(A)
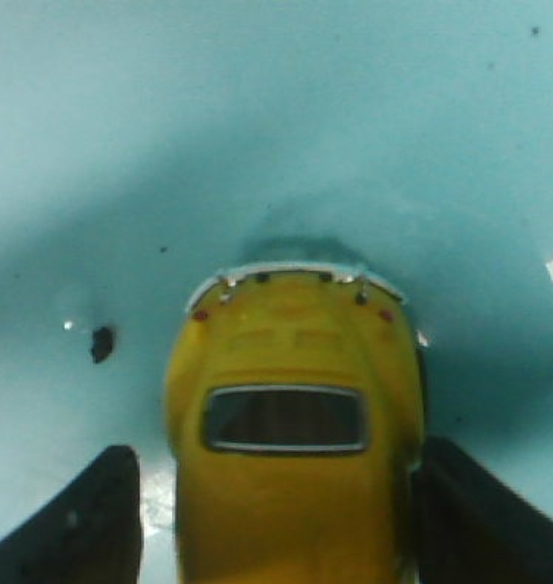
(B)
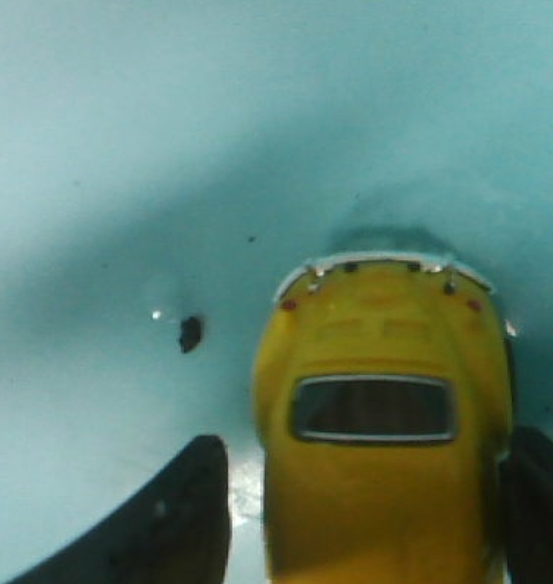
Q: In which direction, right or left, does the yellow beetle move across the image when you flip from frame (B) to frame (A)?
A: left
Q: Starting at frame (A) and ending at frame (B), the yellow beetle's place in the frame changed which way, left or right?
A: right
